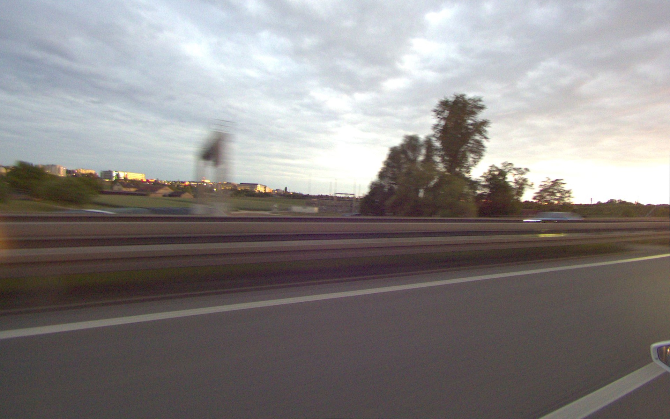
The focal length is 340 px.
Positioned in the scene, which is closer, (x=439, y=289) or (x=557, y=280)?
(x=439, y=289)

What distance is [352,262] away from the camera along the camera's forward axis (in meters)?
8.00

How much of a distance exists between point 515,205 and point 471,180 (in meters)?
12.3

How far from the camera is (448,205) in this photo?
69198mm

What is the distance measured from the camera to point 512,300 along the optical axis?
6.01 m

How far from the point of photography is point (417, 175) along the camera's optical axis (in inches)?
2901

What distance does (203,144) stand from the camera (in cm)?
3888

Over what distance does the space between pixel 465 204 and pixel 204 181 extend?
51617 millimetres

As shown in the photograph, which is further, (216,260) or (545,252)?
(545,252)

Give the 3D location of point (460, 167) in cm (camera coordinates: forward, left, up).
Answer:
(7775, -2770, 963)

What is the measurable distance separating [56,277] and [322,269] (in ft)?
15.3

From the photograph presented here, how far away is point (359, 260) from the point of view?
327 inches

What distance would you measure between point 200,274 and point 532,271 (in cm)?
810

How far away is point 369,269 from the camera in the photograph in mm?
8128

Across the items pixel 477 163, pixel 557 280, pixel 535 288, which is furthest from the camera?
pixel 477 163

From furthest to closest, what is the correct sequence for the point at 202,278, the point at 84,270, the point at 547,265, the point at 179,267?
the point at 547,265, the point at 202,278, the point at 179,267, the point at 84,270

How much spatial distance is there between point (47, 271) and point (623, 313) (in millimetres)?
8547

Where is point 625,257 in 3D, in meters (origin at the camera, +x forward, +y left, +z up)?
(12.35, -10.36, -1.58)

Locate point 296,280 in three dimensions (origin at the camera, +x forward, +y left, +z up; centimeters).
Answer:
(677, 81, -129)

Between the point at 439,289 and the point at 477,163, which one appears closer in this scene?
the point at 439,289

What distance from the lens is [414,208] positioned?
242 feet

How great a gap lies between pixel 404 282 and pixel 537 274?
3641 mm

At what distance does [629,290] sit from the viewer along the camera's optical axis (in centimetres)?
689
